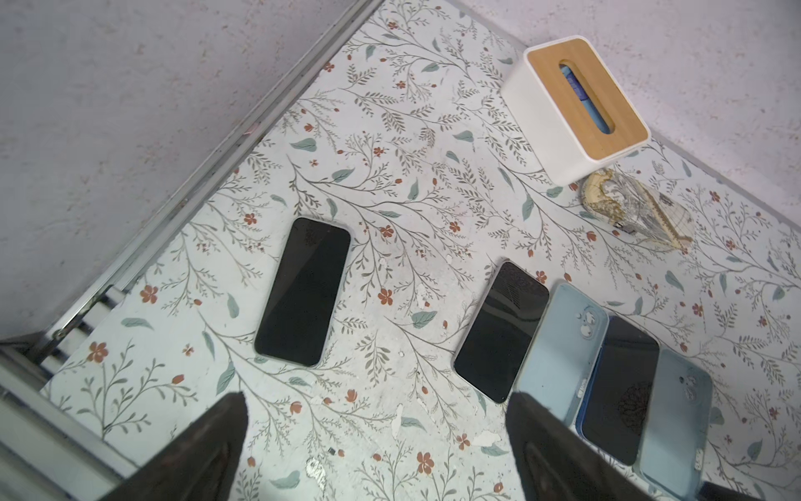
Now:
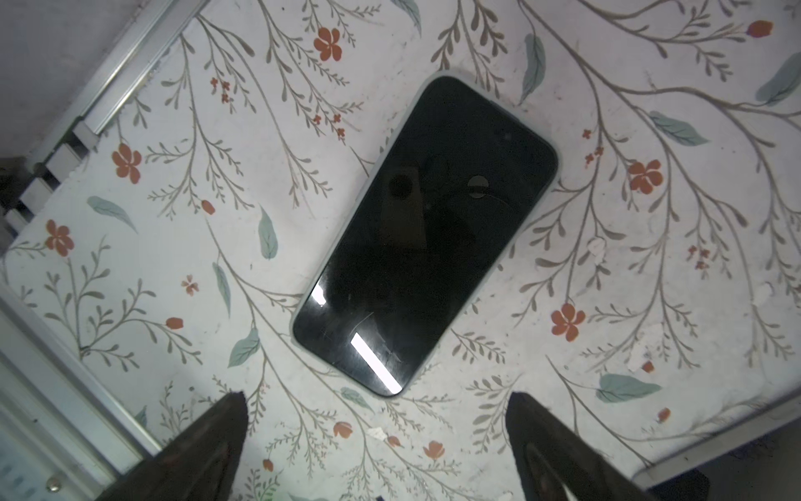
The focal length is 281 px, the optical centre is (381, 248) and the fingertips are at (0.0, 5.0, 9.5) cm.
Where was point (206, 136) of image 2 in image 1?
[195, 268]
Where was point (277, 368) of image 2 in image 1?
[248, 382]
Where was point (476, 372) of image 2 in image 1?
[356, 338]
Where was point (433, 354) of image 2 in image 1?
[331, 335]
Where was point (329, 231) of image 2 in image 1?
[264, 292]
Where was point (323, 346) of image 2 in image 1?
[273, 349]
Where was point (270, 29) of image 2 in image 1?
[223, 219]
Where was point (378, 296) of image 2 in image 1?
[295, 313]
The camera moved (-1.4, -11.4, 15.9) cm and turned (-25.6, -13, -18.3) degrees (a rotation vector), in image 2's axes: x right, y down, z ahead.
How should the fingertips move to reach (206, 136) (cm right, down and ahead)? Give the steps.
Match in image 1: (195, 268)
Lens distortion: small
Corrected for the turn = (195, 268) rotated by (25.6, 13, 18.3) degrees = (284, 93)
Disparity in x = 284 - 206 = 78 px
Pixels from centre = 284 - 381 = -97 px
Depth = (focal length * move right - pixels from centre * move ahead) / disparity = (281 * (-1.4) - (-97) * 15.9) / 78 = (-393.4 - (-1542.3)) / 78 = 1148.9 / 78 = 14.7 cm
Right of the camera: about -9.1 cm
Down from the camera: about -5.5 cm
From the fingertips = (right, down, depth) - fingertips = (-9.1, -5.5, 14.7) - (0.0, 5.0, 9.5) = (-9.1, -10.5, 5.2) cm
Would closing now pinch that exact spot? no
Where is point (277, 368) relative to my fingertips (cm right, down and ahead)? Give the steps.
Match in image 1: (248, 382)
Lens distortion: small
Corrected for the turn = (248, 382) rotated by (25.6, 13, 18.3) degrees = (315, 213)
Disparity in y = 213 - 368 = -155 px
Pixels from centre = 213 - 248 = -35 px
Depth = (focal length * move down - pixels from centre * move ahead) / disparity = (281 * (-11.4) - (-35) * 15.9) / (-155) = (-3203.4 - (-556.5)) / (-155) = -2646.9 / (-155) = 17.1 cm
Right of the camera: about -6.3 cm
Down from the camera: about 6.8 cm
From the fingertips = (right, down, depth) - fingertips = (-6.3, 6.8, 17.1) - (0.0, 5.0, 9.5) = (-6.3, 1.8, 7.6) cm
Would closing now pinch that exact spot? no
